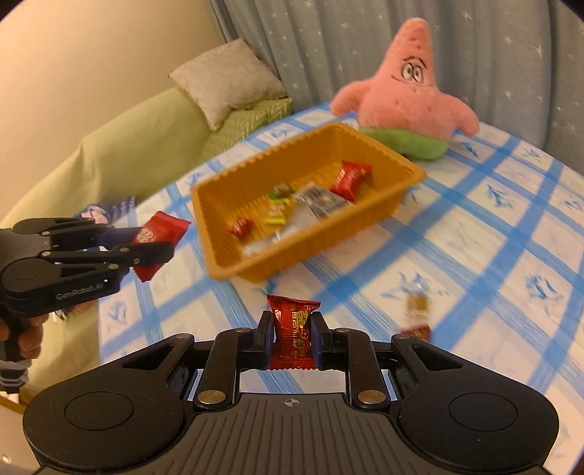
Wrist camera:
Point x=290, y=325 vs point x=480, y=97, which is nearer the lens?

point x=290, y=325

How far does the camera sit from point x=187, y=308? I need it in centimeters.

32.8 cm

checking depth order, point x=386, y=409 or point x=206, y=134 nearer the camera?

point x=386, y=409

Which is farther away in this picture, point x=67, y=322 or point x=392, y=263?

point x=67, y=322

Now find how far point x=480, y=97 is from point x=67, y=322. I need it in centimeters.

159.0 cm

